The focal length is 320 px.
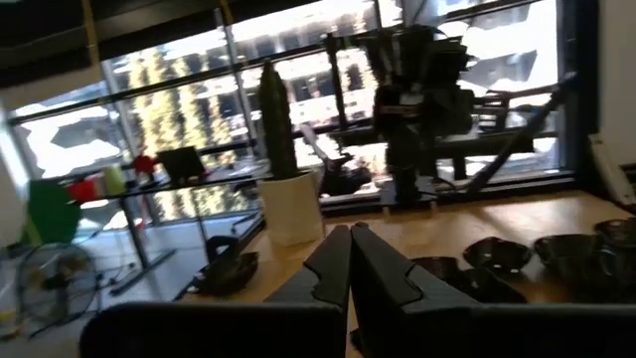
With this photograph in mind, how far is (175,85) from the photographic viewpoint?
326.2 cm

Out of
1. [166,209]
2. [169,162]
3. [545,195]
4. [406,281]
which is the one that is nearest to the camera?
[406,281]

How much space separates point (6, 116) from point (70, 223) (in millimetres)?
1688

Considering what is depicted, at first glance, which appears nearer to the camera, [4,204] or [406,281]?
[406,281]

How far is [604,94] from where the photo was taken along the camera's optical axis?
607 millimetres

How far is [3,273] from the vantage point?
2.66 meters

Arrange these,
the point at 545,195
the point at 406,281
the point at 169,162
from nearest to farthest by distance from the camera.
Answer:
the point at 406,281, the point at 545,195, the point at 169,162

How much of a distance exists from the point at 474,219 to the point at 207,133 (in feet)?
10.40

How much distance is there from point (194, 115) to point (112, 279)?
68.23 inches

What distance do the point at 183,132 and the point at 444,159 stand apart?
299.8 centimetres

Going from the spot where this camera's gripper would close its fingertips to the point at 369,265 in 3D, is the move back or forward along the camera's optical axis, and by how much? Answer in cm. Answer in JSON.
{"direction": "back", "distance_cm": 3.4}

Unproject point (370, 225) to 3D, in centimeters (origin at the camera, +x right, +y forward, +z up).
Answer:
(10.7, 69.8, -9.4)

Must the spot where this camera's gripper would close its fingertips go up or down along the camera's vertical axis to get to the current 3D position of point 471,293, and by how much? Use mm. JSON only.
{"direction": "down", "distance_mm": 118}

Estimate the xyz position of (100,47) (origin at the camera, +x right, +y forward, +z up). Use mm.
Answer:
(-2054, 2968, 1256)

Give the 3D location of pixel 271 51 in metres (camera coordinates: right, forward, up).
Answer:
(-0.460, 3.004, 1.223)

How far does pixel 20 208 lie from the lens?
3.09 meters

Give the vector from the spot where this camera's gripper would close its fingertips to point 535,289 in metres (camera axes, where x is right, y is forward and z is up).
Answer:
(0.257, 0.287, -0.116)

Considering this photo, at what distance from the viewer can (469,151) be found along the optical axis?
102.1cm

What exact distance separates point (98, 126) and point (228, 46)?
5.393 feet

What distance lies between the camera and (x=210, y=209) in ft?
11.34

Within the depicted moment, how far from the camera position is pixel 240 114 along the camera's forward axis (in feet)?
10.75

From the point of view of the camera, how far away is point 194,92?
326.9 centimetres

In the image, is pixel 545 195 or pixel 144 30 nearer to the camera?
pixel 545 195

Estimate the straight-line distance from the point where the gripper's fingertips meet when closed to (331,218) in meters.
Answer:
0.68

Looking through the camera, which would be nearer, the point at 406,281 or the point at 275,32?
the point at 406,281

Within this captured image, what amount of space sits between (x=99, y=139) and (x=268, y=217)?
3.56 m

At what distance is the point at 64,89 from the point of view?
3.08 metres
